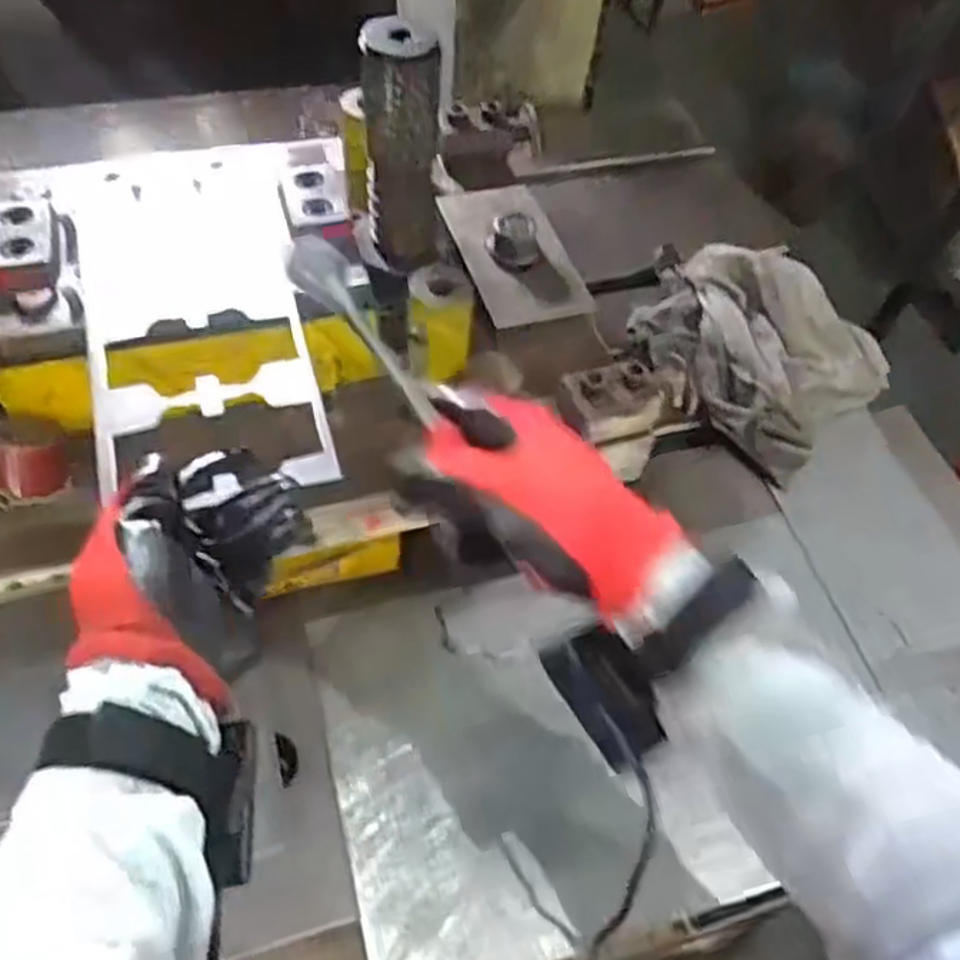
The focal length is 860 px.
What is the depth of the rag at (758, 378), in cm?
79.5
